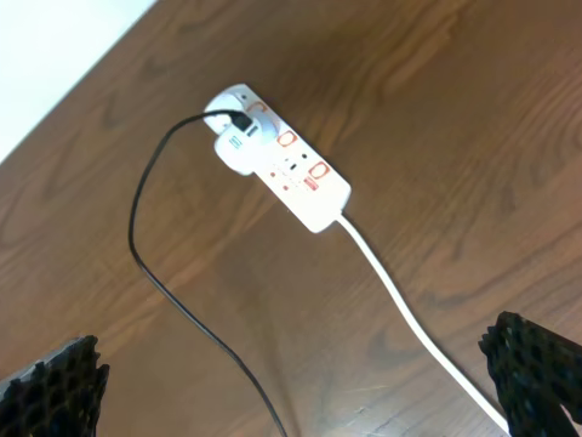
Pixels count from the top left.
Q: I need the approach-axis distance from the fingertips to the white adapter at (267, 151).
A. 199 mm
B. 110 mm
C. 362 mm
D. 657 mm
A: C
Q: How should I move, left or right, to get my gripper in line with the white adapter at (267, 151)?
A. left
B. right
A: A
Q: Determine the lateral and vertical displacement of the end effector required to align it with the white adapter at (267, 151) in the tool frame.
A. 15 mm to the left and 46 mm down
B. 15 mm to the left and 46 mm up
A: A
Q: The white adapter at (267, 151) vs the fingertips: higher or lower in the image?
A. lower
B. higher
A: B
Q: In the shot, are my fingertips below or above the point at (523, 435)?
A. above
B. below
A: A
